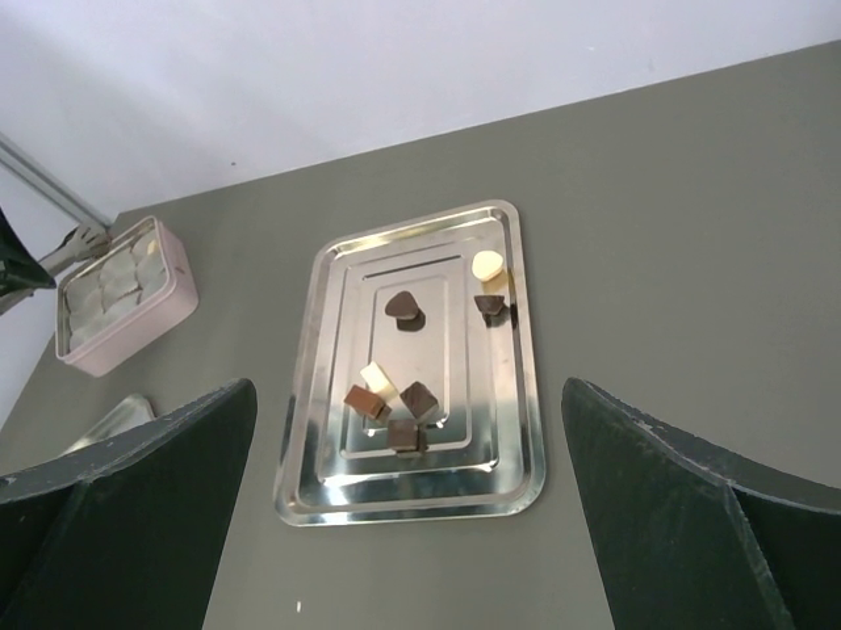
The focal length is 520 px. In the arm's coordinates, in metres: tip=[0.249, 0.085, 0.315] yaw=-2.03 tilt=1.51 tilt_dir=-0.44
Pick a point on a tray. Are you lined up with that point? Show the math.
Tray: at (482, 465)
Going straight down, the gripper lands at: (559, 574)
Offset right in the picture ~ -0.051 m
Offset up in the picture ~ 0.090 m
Picture right, in the arm's axes = (cos(yaw), sin(yaw)) = (cos(-2.03), sin(-2.03)) = (-0.443, -0.896)
Picture up, in the arm's axes = (-sin(yaw), cos(yaw)) = (0.896, -0.443)
Move = offset right * picture right + offset up * picture up = -0.051 * (-0.443, -0.896) + 0.090 * (0.896, -0.443) = (0.103, 0.006) m
Target = tip + move = (0.249, 0.085) + (0.103, 0.006) = (0.352, 0.091) m
Length of the move = sqrt(0.103**2 + 0.006**2) = 0.103 m
Lined up (within 0.02 m)? 0.103 >= 0.02, so no
